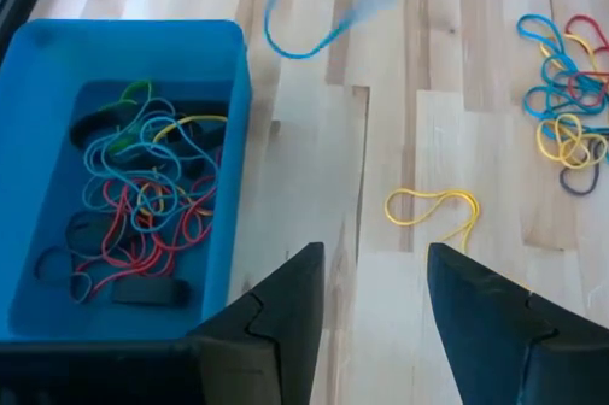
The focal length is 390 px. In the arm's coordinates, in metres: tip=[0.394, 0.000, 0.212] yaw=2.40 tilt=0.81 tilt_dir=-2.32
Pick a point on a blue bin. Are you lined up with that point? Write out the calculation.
Blue bin: at (71, 60)
Where the gripper would land if lowered vertically: (356, 337)
Offset right in the picture ≈ -0.255 m
Offset up in the picture ≈ 0.231 m
Picture right, in the arm's axes = (cos(yaw), sin(yaw)) = (cos(2.40), sin(2.40)) = (-0.737, 0.675)
Picture up, in the arm's axes = (-sin(yaw), cos(yaw)) = (-0.675, -0.737)
Move = offset right × picture right + offset up × picture up = -0.255 × (-0.737, 0.675) + 0.231 × (-0.675, -0.737) = (0.032, -0.342) m
New position = tip + move = (0.394, 0.000) + (0.032, -0.342) = (0.426, -0.342) m
Length of the move = √(0.032² + (-0.342)²) = 0.343 m
Lined up (within 0.02 m)? 0.343 ≥ 0.02, so no
